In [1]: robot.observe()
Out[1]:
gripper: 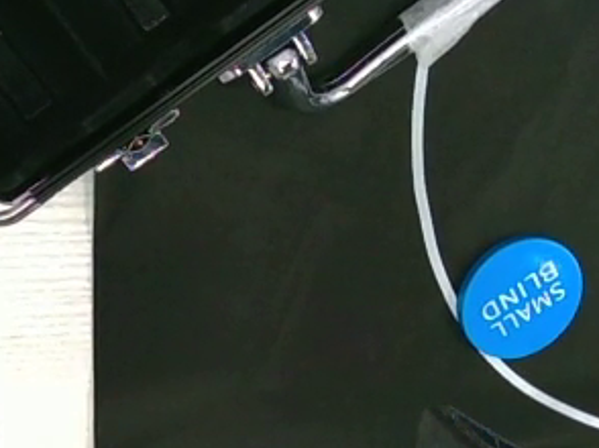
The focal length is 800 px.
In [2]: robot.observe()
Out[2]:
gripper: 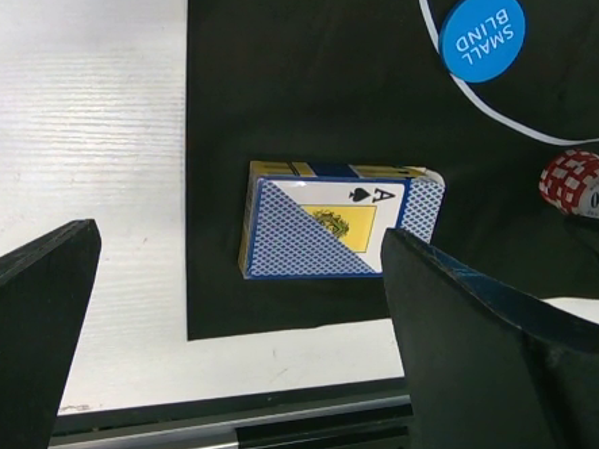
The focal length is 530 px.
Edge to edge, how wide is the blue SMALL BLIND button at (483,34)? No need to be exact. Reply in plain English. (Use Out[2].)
Somewhere near 0.05 m.

